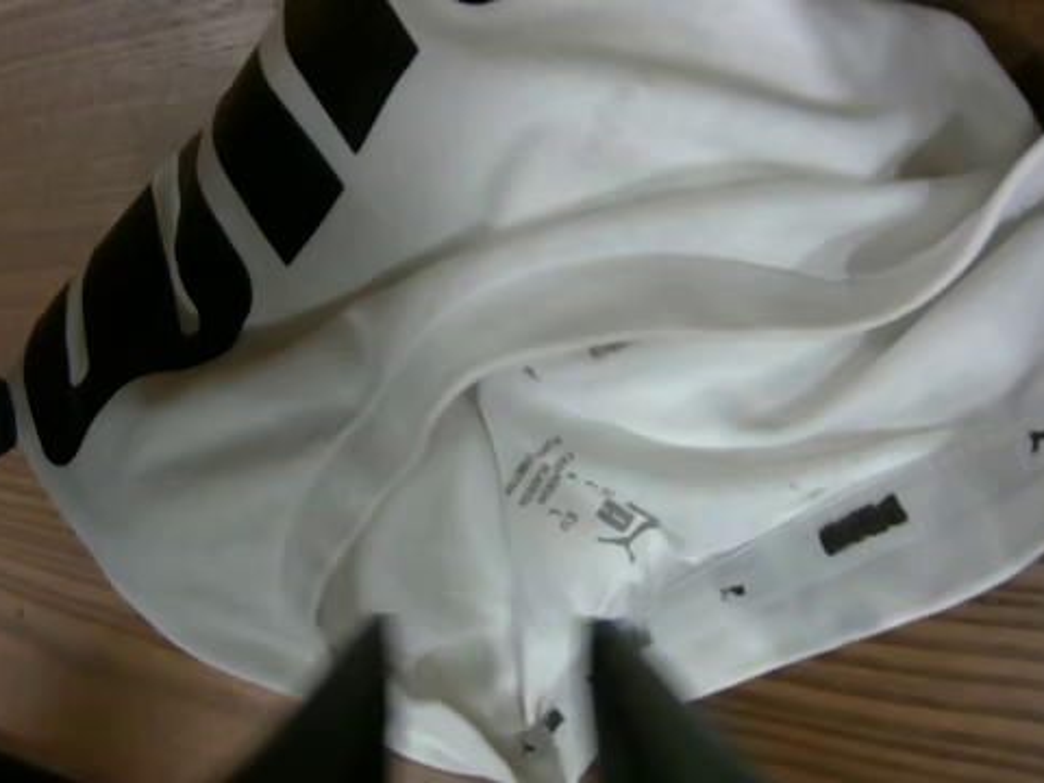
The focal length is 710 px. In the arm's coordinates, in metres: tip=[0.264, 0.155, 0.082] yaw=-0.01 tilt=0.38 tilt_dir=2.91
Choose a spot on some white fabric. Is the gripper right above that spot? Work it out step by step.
White fabric: pixel (760, 286)
Spot straight below the gripper: (588, 501)
Gap right in the picture ~ 0.027 m
Gap up in the picture ~ 0.045 m
Picture right, in the arm's axes = (cos(yaw), sin(yaw)) = (cos(-0.01), sin(-0.01)) = (1.000, -0.010)
Picture up, in the arm's axes = (-sin(yaw), cos(yaw)) = (0.010, 1.000)
Move = gap right * picture right + gap up * picture up = 0.027 * (1.000, -0.010) + 0.045 * (0.010, 1.000) = (0.027, 0.045) m
Goal = tip + move = (0.264, 0.155) + (0.027, 0.045) = (0.291, 0.200) m
Length of the move = sqrt(0.027**2 + 0.045**2) = 0.052 m
Lined up (within 0.02 m)? 0.052 >= 0.02, so no
